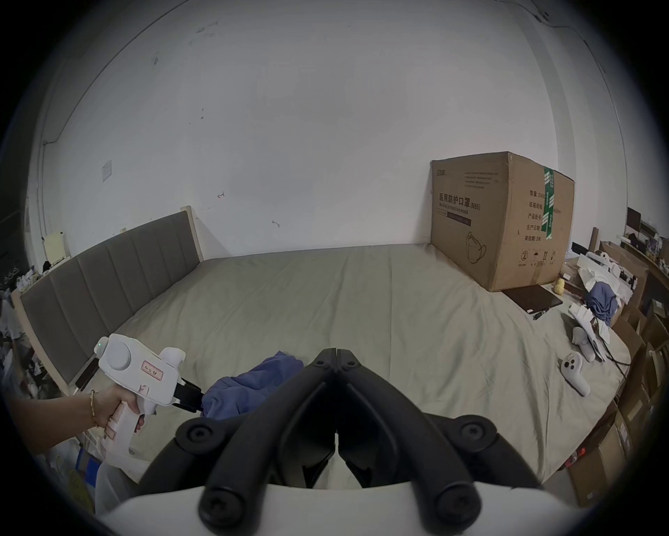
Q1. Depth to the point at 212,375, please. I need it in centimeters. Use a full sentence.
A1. Along the camera's viewing axis, the point at 212,375 is 36 cm out.

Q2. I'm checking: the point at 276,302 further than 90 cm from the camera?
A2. no

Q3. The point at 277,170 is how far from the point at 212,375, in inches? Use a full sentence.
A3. From the point at 212,375 to the point at 277,170 it is 40 in.

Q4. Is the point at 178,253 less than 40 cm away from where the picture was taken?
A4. no

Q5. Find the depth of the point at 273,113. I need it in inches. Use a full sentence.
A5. The z-distance from the camera to the point at 273,113 is 33 in.

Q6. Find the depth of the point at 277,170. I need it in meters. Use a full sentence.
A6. In this image, the depth of the point at 277,170 is roughly 0.99 m.

